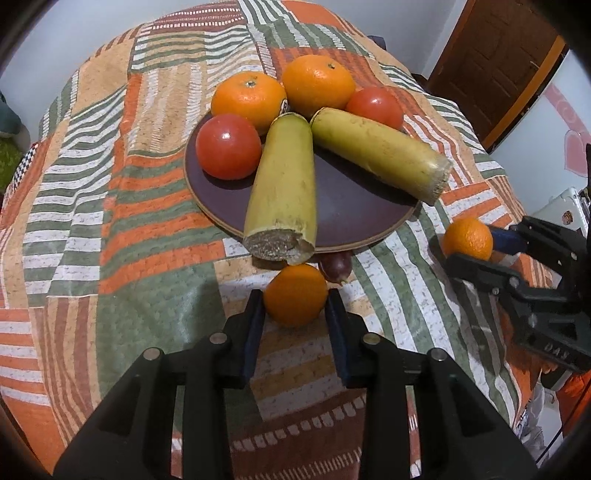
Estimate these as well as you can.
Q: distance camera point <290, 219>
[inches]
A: 4
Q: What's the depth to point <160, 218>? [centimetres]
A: 13
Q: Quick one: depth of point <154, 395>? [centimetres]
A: 5
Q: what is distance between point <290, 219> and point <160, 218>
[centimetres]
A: 10
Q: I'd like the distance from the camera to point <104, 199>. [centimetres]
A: 15
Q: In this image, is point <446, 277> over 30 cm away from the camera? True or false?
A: False.
